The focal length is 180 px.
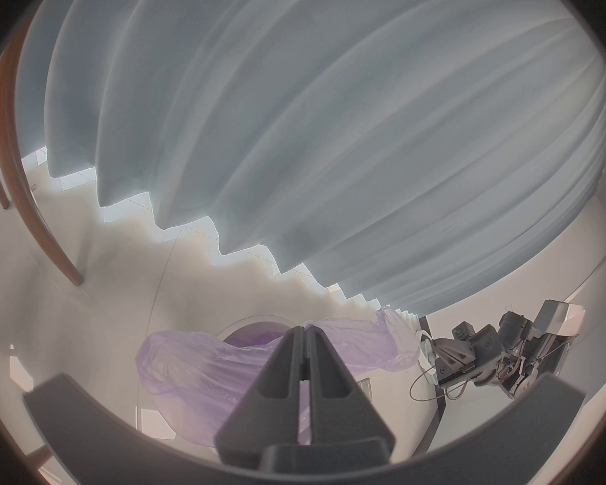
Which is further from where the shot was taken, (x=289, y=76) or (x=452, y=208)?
(x=452, y=208)

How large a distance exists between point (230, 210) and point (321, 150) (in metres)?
0.238

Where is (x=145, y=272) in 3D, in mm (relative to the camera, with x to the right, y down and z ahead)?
(-357, 71, 310)

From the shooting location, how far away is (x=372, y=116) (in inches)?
8.00

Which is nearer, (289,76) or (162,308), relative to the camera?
(289,76)

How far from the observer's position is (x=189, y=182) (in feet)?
0.906

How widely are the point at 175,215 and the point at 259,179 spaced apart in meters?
0.219

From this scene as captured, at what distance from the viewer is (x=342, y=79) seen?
0.673 ft

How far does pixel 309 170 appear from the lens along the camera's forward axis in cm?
28.7

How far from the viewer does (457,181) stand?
36.4 centimetres

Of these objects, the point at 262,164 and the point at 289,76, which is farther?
the point at 262,164

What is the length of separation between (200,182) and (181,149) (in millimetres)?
96

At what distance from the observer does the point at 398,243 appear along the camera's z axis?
1.667 feet

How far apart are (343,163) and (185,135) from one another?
27.6 centimetres

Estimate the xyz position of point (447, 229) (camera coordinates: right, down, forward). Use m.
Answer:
(0.514, -0.044, 0.515)

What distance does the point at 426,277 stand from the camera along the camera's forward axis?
2.648ft

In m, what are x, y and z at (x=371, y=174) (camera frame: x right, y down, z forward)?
(0.147, -0.144, 0.347)

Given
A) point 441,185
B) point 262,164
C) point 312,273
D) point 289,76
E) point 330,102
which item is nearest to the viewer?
point 289,76

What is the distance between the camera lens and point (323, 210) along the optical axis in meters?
0.422

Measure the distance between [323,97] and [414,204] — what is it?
0.366 m

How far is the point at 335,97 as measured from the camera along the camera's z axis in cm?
22.1

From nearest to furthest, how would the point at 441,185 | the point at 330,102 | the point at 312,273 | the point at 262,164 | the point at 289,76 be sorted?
the point at 289,76, the point at 330,102, the point at 262,164, the point at 441,185, the point at 312,273

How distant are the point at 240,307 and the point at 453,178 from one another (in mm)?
673
